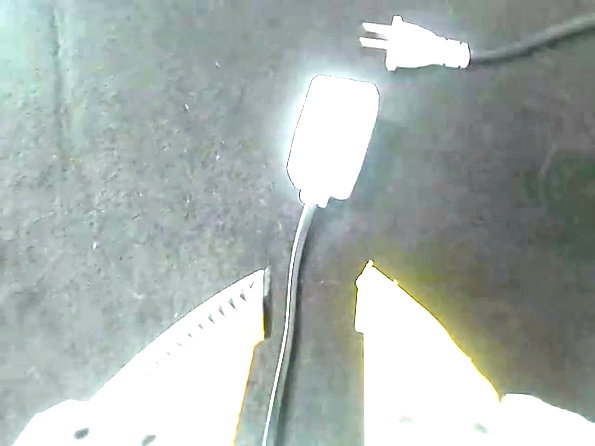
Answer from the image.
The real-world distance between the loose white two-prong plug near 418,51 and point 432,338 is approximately 16.4 centimetres.
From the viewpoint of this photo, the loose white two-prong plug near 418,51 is 21.2 centimetres away.
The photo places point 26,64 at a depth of 25.5 centimetres.
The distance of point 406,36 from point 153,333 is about 18.6 centimetres.
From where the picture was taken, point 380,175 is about 19.9 centimetres away.
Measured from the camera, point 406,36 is 21.2 centimetres away.
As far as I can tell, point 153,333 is 18.6 centimetres from the camera.
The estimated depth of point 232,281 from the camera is 19.0 centimetres.
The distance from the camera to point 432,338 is 9.5 centimetres.
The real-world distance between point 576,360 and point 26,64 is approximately 31.9 centimetres.
